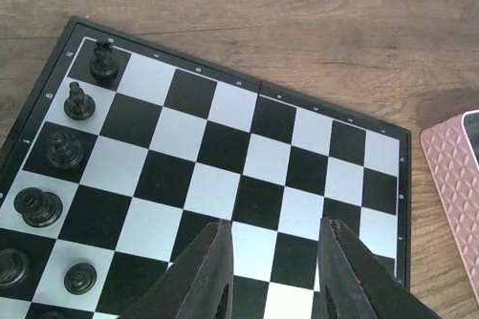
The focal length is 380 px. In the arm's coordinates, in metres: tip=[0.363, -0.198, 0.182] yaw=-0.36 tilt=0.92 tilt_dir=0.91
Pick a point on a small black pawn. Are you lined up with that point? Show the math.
Small black pawn: at (80, 106)
Where the gripper would land if lowered vertically: (181, 265)
Offset right in the picture ≈ -0.071 m
Offset up in the picture ≈ 0.084 m
Picture right, in the arm's axes = (cos(yaw), sin(yaw)) = (cos(-0.36), sin(-0.36)) = (0.936, -0.352)
Picture up, in the arm's axes = (-sin(yaw), cos(yaw)) = (0.352, 0.936)
Move = offset right × picture right + offset up × picture up = -0.071 × (0.936, -0.352) + 0.084 × (0.352, 0.936) = (-0.037, 0.104) m
Target = tip + move = (0.363, -0.198) + (-0.037, 0.104) = (0.326, -0.094) m
Length of the move = √((-0.037)² + 0.104²) = 0.110 m
Lined up (within 0.02 m)? 0.110 ≥ 0.02, so no
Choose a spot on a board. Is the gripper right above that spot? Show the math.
Board: at (192, 142)
Where the gripper would land if lowered vertically: (181, 265)
Offset right in the picture ≈ -0.002 m
Offset up in the picture ≈ 0.076 m
Picture right, in the arm's axes = (cos(yaw), sin(yaw)) = (cos(-0.36), sin(-0.36)) = (0.936, -0.352)
Picture up, in the arm's axes = (-sin(yaw), cos(yaw)) = (0.352, 0.936)
Move = offset right × picture right + offset up × picture up = -0.002 × (0.936, -0.352) + 0.076 × (0.352, 0.936) = (0.025, 0.072) m
Target = tip + move = (0.363, -0.198) + (0.025, 0.072) = (0.388, -0.126) m
Length of the move = √(0.025² + 0.072²) = 0.076 m
Lined up (within 0.02 m)? 0.076 ≥ 0.02, so no
